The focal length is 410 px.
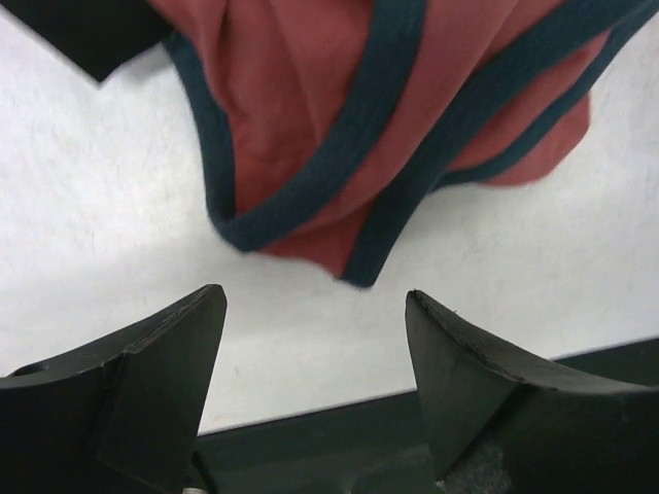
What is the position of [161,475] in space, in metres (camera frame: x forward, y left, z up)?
(0.096, 0.040, -0.054)

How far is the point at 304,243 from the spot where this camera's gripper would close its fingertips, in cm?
3.2

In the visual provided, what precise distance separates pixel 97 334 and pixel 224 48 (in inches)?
6.60

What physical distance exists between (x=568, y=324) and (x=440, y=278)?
0.296ft

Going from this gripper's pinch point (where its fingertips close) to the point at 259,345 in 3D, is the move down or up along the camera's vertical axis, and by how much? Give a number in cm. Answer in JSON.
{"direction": "down", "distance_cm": 3.6}

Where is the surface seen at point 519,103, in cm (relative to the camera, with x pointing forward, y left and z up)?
(13.2, -6.3, 4.9)

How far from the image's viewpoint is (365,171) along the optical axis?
0.139 m

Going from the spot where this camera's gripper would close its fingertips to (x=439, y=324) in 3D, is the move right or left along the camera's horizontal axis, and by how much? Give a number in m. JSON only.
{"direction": "right", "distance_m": 0.034}

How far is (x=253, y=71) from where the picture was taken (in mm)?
143

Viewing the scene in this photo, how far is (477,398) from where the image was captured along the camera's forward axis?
77 mm

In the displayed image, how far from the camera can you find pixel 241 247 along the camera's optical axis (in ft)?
0.552

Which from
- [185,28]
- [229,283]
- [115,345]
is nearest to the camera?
[115,345]

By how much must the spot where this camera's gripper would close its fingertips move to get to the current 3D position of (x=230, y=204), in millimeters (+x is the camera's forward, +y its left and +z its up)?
(34, 39, 38)

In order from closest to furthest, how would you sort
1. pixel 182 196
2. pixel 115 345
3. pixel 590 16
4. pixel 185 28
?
pixel 115 345
pixel 590 16
pixel 185 28
pixel 182 196

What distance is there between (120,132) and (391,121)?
12.4cm

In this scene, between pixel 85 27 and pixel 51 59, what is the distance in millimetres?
54

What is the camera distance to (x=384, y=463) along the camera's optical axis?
0.276 metres

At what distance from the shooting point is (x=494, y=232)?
0.212m

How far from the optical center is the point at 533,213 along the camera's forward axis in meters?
0.210

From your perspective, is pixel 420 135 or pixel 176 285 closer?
pixel 420 135

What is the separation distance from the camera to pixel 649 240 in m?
0.221

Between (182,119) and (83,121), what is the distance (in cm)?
4.3

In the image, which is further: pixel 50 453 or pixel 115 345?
pixel 115 345

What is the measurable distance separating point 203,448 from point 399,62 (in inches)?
9.89

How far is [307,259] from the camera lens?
0.179m

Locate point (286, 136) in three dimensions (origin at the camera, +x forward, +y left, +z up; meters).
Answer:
(0.164, 0.016, 0.047)
